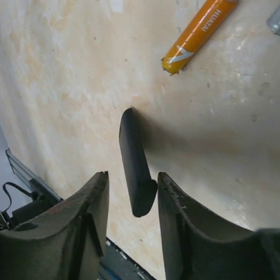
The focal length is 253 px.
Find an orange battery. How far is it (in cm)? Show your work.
Position in the image: (198, 34)
Endpoints: (188, 24), (207, 40)
Apparent size = sqrt((207 - 188)**2 + (40 - 24)**2) = 25 px
Real size ~ 1.0 cm
Depth = focal length * real size / apparent size = 253 * 1.0 / 25 = 10.1 cm
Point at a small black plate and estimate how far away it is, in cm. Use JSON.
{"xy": [133, 158], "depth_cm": 14.6}
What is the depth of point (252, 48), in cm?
9.9
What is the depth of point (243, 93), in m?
0.11
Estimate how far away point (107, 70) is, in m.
0.18
